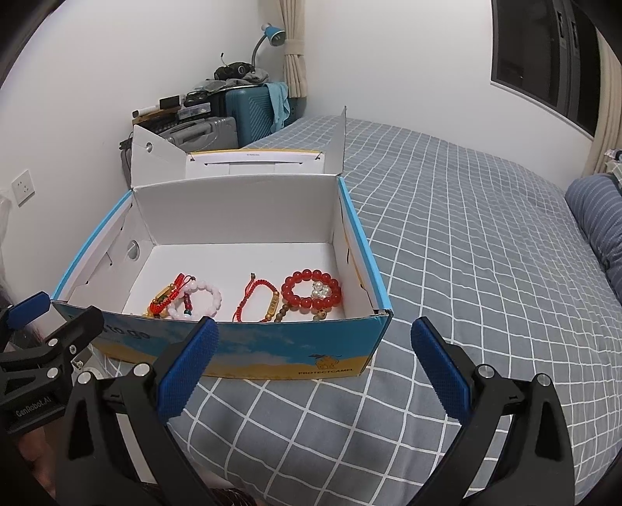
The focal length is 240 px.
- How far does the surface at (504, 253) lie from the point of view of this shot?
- Estimated at 40.7 centimeters.
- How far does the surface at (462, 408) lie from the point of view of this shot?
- Estimated at 5.5 centimeters.
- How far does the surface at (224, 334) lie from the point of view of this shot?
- Estimated at 15.5 centimeters.
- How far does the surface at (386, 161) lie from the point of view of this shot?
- Estimated at 78.9 centimeters.
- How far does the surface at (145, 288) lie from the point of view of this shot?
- Estimated at 29.3 centimeters.
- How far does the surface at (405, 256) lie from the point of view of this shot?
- Estimated at 37.2 centimeters.
